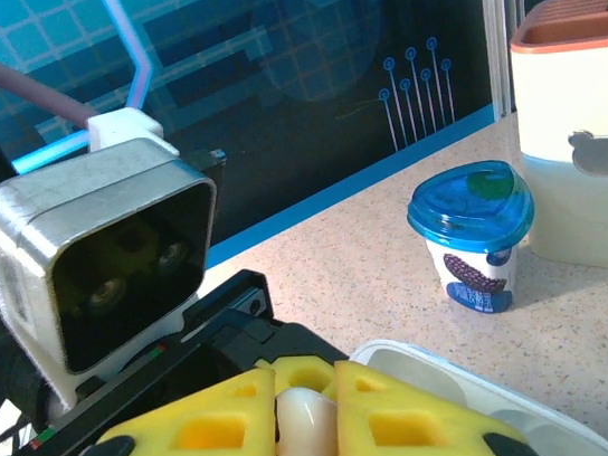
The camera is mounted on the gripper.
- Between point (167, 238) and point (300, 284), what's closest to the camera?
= point (167, 238)
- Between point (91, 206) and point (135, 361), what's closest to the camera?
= point (91, 206)
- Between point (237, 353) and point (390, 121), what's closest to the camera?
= point (237, 353)
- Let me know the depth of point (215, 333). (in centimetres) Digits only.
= 13.5
